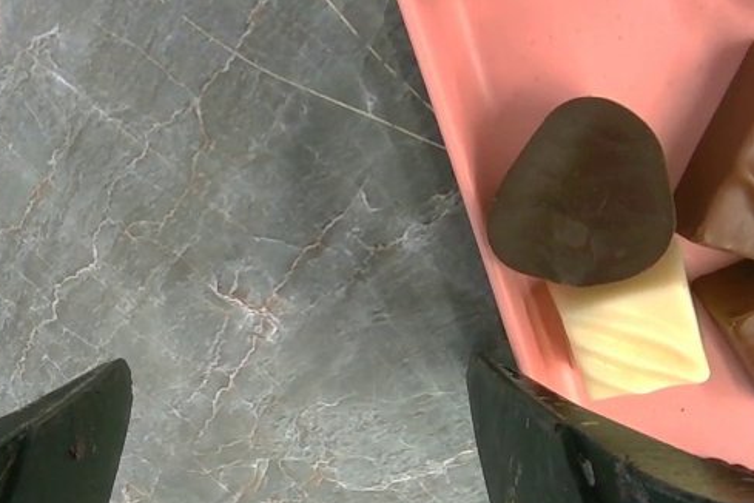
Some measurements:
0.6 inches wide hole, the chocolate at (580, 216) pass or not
No.
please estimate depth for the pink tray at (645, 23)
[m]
Approx. 0.109 metres.
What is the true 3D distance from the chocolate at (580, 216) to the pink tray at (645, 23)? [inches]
Approx. 1.4 inches.
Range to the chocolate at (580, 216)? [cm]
Approx. 11.0 centimetres.
